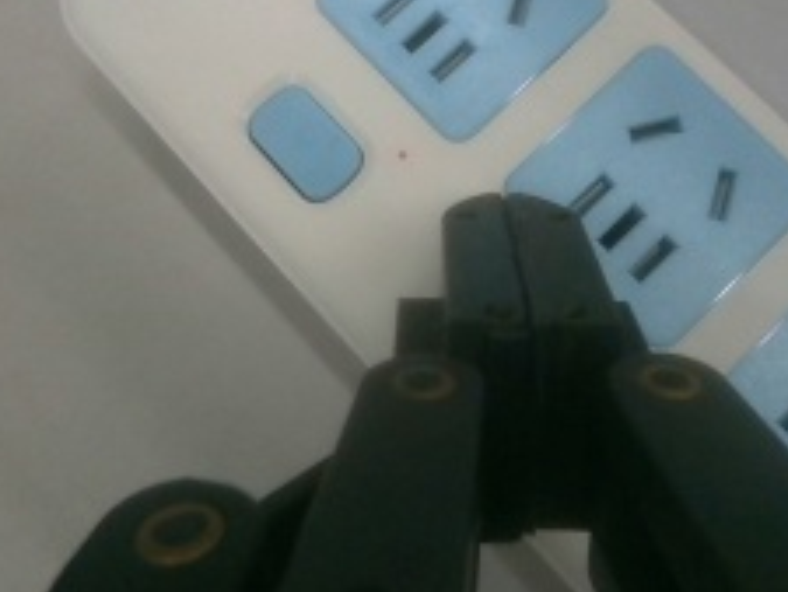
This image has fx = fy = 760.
For moving the blue switch button to the power strip, state the direction in the image: up or down.
Options: down | up
up
Does the blue switch button come in wider than 3 centimetres?
Options: Yes | No
No
